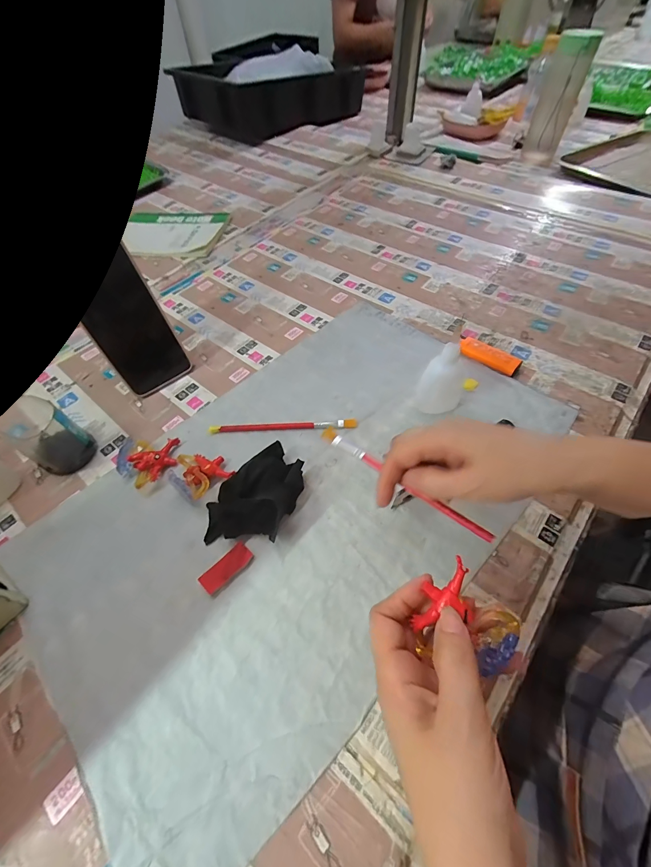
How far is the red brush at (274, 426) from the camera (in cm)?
36.6
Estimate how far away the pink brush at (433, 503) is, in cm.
26.6
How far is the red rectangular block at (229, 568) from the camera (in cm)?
28.3
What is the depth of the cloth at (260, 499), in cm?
30.6
